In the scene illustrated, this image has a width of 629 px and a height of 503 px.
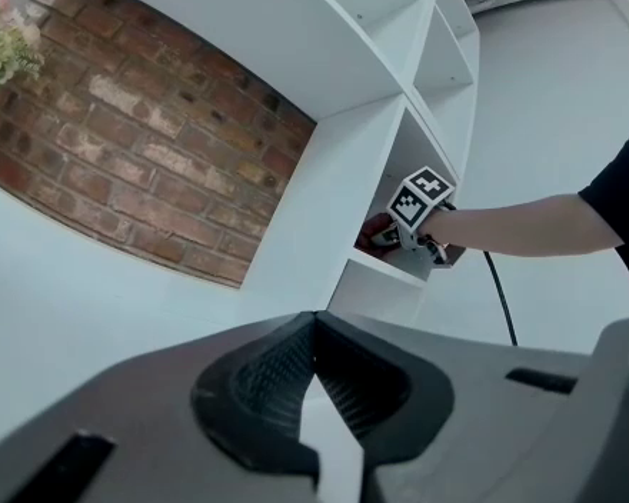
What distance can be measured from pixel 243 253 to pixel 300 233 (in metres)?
0.232

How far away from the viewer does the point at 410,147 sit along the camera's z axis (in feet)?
1.221

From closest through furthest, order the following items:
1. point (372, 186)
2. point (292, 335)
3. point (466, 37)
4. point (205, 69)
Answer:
point (292, 335) → point (372, 186) → point (205, 69) → point (466, 37)

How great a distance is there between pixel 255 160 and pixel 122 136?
0.964 ft

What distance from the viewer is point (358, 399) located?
86 millimetres

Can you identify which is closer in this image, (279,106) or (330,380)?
(330,380)

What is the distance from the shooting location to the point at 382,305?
0.507 meters

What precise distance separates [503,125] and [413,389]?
1.100m

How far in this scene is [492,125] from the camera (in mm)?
670

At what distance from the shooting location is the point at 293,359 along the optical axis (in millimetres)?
95

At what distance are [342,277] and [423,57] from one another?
678 mm

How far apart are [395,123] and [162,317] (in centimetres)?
54.1

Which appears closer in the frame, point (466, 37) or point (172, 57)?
point (172, 57)

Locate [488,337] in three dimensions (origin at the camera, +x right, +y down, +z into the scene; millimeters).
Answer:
(533, 292, 572)

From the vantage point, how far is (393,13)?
0.992 feet

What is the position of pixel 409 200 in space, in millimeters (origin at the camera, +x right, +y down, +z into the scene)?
(153, -77, 322)

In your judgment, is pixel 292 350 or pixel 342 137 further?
pixel 342 137

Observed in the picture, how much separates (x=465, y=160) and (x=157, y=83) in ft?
2.390

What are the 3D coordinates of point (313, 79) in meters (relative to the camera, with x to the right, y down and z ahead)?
(0.000, -0.301, 0.304)

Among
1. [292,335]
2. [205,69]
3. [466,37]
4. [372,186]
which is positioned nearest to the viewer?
[292,335]

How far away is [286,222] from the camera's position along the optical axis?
396 millimetres

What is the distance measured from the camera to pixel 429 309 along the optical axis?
73.9 centimetres

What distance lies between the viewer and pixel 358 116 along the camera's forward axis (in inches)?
12.85
